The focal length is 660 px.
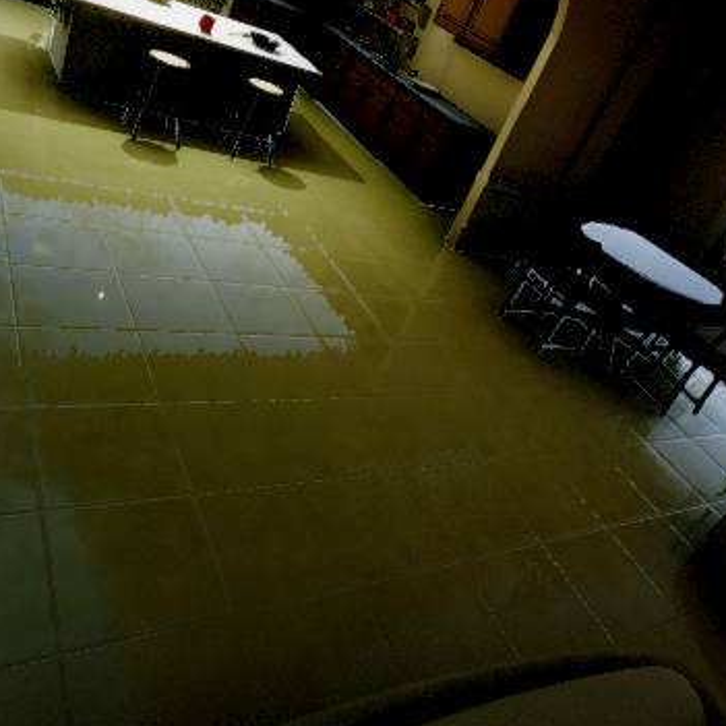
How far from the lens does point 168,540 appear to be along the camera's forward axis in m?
2.36

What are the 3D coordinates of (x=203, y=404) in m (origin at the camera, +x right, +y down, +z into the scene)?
(-0.69, 0.16, 2.96)

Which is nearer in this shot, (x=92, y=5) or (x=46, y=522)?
(x=46, y=522)

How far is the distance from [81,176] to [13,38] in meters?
2.67

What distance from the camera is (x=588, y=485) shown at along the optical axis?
3.61 meters

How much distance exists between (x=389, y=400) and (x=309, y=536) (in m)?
1.09

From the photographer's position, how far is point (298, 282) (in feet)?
13.7

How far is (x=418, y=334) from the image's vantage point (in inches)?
167

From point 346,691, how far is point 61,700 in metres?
0.82

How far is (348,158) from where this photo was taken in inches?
266

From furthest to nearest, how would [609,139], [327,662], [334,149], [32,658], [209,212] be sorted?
[334,149], [609,139], [209,212], [327,662], [32,658]

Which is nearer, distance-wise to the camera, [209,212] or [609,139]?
[209,212]

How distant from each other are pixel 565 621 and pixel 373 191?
443 centimetres

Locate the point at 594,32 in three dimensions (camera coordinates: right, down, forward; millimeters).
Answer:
(1827, -2612, 4900)

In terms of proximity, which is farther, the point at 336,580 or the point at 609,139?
the point at 609,139

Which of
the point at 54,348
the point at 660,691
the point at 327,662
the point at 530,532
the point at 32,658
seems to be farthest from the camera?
the point at 530,532

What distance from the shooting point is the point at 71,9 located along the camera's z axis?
4839mm

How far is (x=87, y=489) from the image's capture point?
2402 millimetres

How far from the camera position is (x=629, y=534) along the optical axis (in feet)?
11.2

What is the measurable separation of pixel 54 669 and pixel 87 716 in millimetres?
161

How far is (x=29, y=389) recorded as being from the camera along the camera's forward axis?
265cm

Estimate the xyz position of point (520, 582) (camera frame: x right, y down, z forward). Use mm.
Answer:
(664, 899, 2843)

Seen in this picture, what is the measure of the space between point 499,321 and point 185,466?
291 cm
